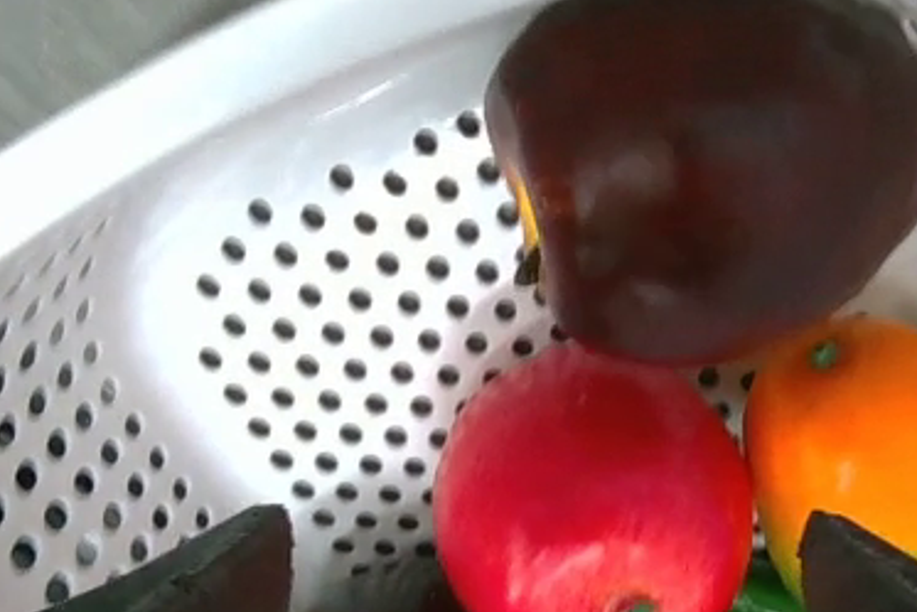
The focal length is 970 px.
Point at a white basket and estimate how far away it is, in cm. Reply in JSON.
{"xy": [138, 315], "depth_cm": 23.4}
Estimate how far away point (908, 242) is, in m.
0.241
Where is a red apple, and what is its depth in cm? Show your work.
Pixel: (593, 512)
Edge pixels: (439, 479), (748, 558)
Size in the image = √((748 - 439)² + (558 - 479)²) = 319 px
Physical size ≈ 7.3 cm
Distance = focal length · physical size / size in the image = 970 · 7.3 / 319 = 22.2 cm
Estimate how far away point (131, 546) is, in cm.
23.3
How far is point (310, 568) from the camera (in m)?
0.287
